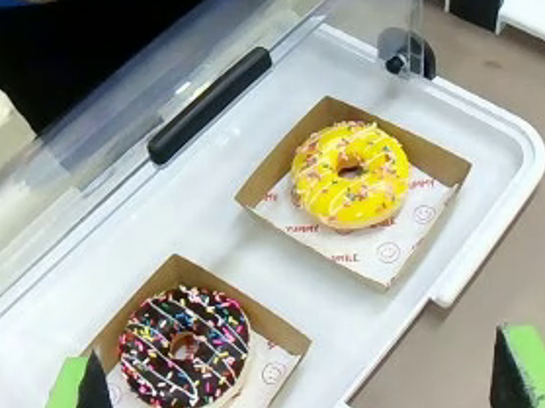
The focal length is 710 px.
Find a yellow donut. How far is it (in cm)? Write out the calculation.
Location: (346, 200)
Edge pixels: (292, 175), (409, 175)
Apparent span = 409 - 292 = 117 px
Actual span: about 9.1 cm
Depth = focal length * actual span / apparent span = 710 * 9.1 / 117 = 55.2 cm
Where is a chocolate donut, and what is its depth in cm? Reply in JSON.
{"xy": [186, 336], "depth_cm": 46.7}
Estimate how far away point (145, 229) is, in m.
0.563
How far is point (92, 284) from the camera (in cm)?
53.7
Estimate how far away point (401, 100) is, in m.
0.610
